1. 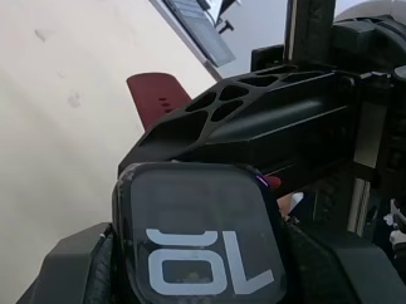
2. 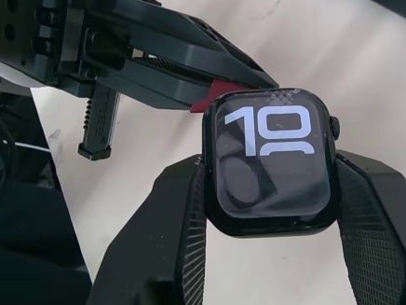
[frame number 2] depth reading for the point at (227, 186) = 4 in.
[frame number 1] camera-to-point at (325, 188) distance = 6 in.
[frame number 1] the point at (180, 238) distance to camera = 4 in.
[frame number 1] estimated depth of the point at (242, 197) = 4 in.
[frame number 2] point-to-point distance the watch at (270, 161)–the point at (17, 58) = 4 in.
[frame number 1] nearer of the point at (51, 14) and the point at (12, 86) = The point at (12, 86).
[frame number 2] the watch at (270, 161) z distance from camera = 4 in.
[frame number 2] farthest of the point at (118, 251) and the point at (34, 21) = The point at (34, 21).
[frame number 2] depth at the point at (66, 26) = 5 in.
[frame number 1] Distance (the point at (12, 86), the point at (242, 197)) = 8 in.
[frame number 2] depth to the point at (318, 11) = 8 in.
